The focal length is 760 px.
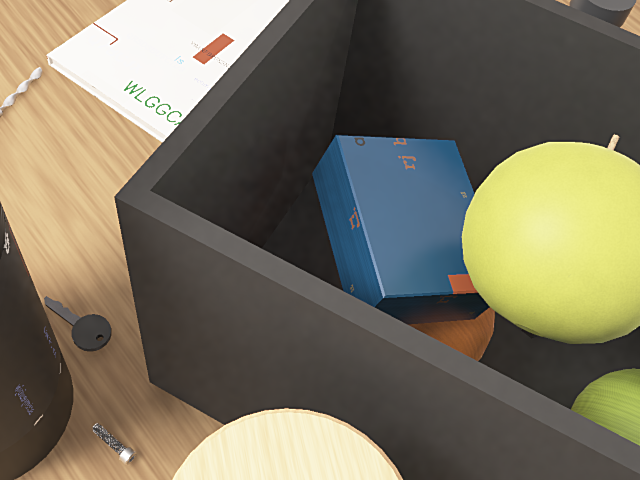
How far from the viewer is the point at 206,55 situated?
534 millimetres

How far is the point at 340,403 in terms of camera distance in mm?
307

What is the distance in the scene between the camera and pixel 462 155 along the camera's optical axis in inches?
17.61

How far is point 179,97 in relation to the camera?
0.510m

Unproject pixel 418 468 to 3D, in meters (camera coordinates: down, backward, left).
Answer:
(0.095, -0.317, -0.041)

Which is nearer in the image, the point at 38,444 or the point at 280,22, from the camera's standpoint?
the point at 280,22

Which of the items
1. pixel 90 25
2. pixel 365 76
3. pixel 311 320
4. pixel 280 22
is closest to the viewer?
pixel 311 320

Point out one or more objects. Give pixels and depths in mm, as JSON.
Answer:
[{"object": "key", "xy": [83, 327], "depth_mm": 419}, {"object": "bolt", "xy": [115, 444], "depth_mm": 384}]

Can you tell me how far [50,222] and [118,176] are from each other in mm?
51

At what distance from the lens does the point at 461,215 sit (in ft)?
1.140

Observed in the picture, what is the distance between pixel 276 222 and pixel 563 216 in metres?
0.228

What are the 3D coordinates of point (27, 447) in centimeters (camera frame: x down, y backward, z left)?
(9.8, -35.9, 13.8)

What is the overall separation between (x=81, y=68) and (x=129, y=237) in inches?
10.59

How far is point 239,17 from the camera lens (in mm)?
558

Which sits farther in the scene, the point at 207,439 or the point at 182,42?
the point at 182,42

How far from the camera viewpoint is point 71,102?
51.0cm

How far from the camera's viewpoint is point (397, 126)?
0.456m

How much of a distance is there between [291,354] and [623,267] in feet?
0.410
